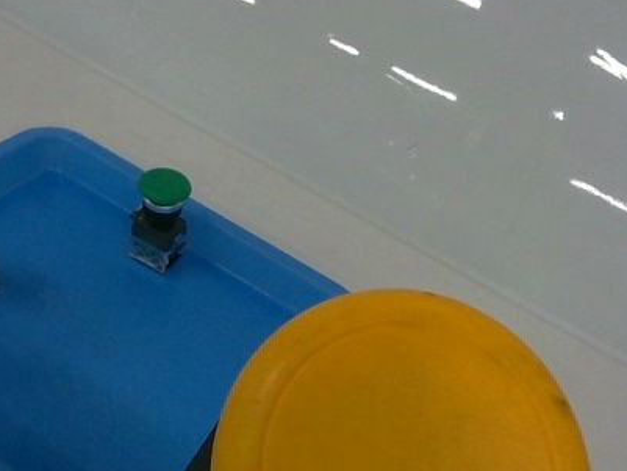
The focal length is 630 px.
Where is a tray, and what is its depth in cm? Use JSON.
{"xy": [69, 396], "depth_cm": 39.0}
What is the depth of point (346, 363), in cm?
6.8
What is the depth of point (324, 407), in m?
0.07
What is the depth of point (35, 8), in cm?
69.7
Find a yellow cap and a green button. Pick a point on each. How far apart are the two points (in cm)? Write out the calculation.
Yellow cap: at (399, 463), depth ≈ 6.4 cm
Green button: at (163, 186), depth ≈ 44.0 cm
Offset in the image plane ≈ 12.8 cm
Depth offset = 44.0 - 6.4 = 37.6 cm
Straight-line distance = sqrt(offset in the image plane^2 + depth offset^2) = sqrt(12.8^2 + 37.6^2) = 39.7 cm
